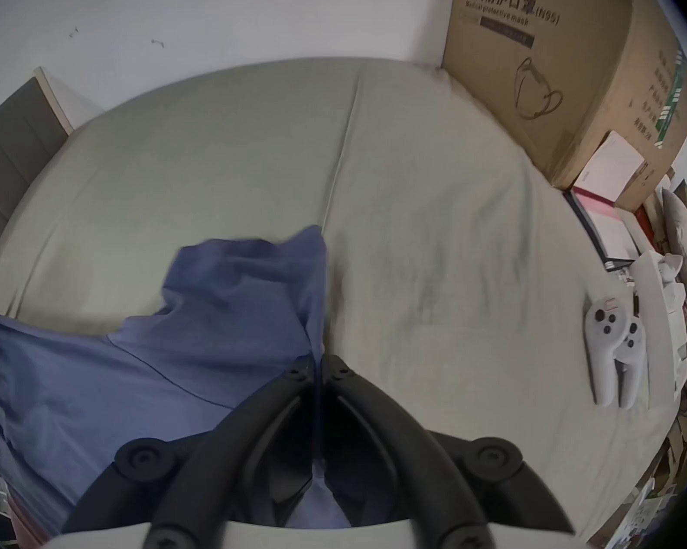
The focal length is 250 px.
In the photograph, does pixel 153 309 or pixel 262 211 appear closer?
pixel 153 309

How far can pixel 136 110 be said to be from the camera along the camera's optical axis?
1.395ft

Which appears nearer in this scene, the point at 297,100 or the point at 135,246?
the point at 135,246

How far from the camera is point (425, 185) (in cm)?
28.1

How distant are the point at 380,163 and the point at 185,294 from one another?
0.275 meters

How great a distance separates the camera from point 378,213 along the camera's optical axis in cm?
25.6

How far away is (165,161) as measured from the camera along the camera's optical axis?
29.3 centimetres

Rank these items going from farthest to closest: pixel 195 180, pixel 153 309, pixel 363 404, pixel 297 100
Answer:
1. pixel 297 100
2. pixel 195 180
3. pixel 153 309
4. pixel 363 404

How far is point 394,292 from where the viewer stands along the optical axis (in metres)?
0.216

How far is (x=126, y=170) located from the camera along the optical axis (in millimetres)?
288

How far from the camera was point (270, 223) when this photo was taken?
24.2 cm

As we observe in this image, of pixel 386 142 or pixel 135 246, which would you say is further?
pixel 386 142

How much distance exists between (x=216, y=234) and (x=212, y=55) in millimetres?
739

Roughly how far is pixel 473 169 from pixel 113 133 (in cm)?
81.0

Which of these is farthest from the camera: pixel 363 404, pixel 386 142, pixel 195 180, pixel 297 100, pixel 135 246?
pixel 297 100

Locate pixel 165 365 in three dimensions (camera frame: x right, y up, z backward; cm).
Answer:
(-16.5, -9.1, -18.2)

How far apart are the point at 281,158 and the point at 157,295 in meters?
0.225

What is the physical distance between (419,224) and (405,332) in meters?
0.118

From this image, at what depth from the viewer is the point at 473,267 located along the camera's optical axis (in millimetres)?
234

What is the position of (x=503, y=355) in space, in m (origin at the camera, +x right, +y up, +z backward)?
(0.151, -0.077, -0.195)

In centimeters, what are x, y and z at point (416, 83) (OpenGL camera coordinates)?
(19.0, 45.1, -46.0)

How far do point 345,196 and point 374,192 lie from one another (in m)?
0.035

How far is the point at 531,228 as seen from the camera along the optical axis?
266 mm
